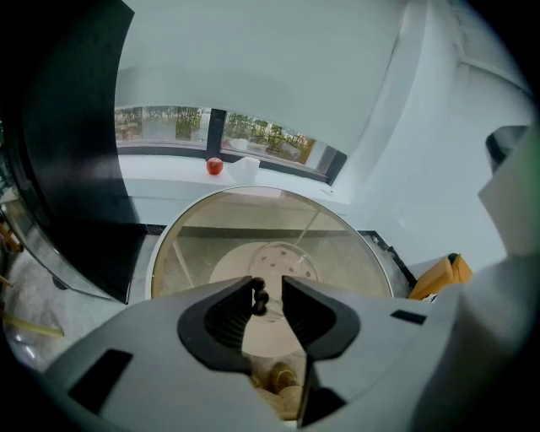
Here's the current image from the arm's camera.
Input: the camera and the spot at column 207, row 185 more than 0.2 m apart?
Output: Yes
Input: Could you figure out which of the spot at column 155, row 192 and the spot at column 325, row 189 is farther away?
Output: That's the spot at column 325, row 189.
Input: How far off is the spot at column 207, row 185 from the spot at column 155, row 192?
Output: roughly 0.251 m
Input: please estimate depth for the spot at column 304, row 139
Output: Looks like 0.893 m.
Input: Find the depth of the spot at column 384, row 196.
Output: 0.907 m, roughly.
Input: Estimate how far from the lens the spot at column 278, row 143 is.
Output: I'd say 0.874 m.
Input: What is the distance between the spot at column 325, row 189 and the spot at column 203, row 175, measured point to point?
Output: Roughly 0.798 m.
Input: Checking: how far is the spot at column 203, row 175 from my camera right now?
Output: The camera is 0.537 m from the spot at column 203, row 175.
